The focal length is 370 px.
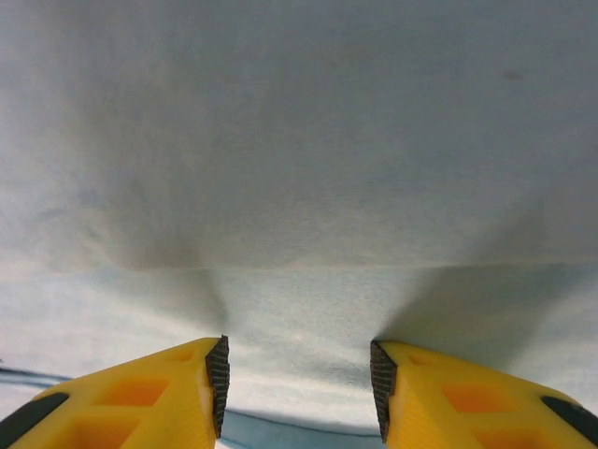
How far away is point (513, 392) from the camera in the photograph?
2.51 inches

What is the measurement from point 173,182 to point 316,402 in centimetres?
8.9

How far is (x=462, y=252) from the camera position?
6.6 centimetres

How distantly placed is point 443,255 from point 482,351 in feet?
0.105

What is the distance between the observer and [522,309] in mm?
72

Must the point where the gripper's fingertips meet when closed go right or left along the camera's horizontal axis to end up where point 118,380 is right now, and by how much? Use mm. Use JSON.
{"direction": "left", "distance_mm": 35}

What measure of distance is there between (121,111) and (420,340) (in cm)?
7.9

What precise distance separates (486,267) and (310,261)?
0.033 m

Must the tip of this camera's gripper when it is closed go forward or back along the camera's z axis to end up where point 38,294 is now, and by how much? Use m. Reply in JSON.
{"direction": "forward", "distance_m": 0.022}

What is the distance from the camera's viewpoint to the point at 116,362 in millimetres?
140

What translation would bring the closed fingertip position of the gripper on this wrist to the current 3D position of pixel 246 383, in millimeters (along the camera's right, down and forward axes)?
(-18, 19, 28)

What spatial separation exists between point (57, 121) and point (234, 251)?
42 mm

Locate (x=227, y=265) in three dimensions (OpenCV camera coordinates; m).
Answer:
(-0.016, 0.009, 0.084)

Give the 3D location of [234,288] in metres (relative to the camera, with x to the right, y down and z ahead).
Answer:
(-0.014, 0.015, 0.086)

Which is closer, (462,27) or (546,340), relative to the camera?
(462,27)

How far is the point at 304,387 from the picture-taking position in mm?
114

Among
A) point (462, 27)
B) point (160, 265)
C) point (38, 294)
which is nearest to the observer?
point (462, 27)

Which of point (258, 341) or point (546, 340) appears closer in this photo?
point (546, 340)

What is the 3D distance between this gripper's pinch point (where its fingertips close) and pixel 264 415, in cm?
6.3

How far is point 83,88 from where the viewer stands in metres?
0.061

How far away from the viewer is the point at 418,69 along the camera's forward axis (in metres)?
0.047

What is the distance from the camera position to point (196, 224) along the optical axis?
7.6 cm

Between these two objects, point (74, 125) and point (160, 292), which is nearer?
point (74, 125)

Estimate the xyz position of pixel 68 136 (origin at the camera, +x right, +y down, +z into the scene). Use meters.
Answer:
(-0.043, -0.017, 0.069)

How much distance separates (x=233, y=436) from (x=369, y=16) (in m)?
0.160

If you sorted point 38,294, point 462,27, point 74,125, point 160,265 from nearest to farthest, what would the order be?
point 462,27 < point 74,125 < point 160,265 < point 38,294

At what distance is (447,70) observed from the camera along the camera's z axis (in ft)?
0.153
